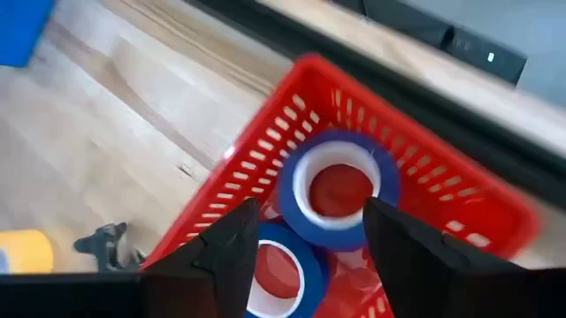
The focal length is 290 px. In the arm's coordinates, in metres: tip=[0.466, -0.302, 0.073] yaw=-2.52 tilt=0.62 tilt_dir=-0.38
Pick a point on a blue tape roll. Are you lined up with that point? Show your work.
Blue tape roll: at (334, 233)
Where the gripper would land, going straight down: (343, 206)
Gap right in the picture ≈ -0.001 m
Gap up in the picture ≈ -0.013 m
Picture right, in the arm's axes = (cos(yaw), sin(yaw)) = (cos(-2.52), sin(-2.52)) = (-0.813, -0.582)
Picture up, in the arm's axes = (-sin(yaw), cos(yaw)) = (0.582, -0.813)
Move = gap right × picture right + gap up × picture up = -0.001 × (-0.813, -0.582) + (-0.013) × (0.582, -0.813) = (-0.007, 0.011) m
New position = tip + move = (0.466, -0.302) + (-0.007, 0.011) = (0.459, -0.291) m
Distance to move = √((-0.007)² + 0.011²) = 0.013 m
Lined up (within 0.02 m)? 0.013 < 0.02, so yes
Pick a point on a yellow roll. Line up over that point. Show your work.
Yellow roll: at (26, 251)
Where the gripper would land, going straight down: (343, 206)
Gap right in the picture ≈ -0.250 m
Gap up in the picture ≈ -0.038 m
Picture right, in the arm's axes = (cos(yaw), sin(yaw)) = (cos(-2.52), sin(-2.52)) = (-0.813, -0.582)
Picture up, in the arm's axes = (-sin(yaw), cos(yaw)) = (0.582, -0.813)
Move = gap right × picture right + gap up × picture up = -0.250 × (-0.813, -0.582) + (-0.038) × (0.582, -0.813) = (0.181, 0.176) m
New position = tip + move = (0.466, -0.302) + (0.181, 0.176) = (0.647, -0.126) m
Distance to move = √(0.181² + 0.176²) = 0.252 m
Lined up to begin with (within 0.02 m)? 0.252 ≥ 0.02, so no
